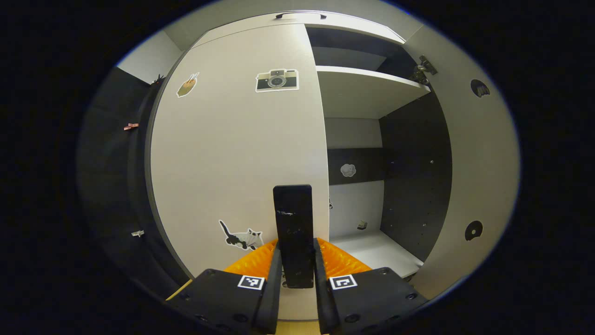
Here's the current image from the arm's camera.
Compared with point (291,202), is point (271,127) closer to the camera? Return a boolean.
false

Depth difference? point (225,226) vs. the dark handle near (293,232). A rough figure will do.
about 4 cm

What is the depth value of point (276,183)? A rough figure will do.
about 15 cm

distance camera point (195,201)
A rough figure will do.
about 15 cm

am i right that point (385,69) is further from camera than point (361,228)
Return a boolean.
false

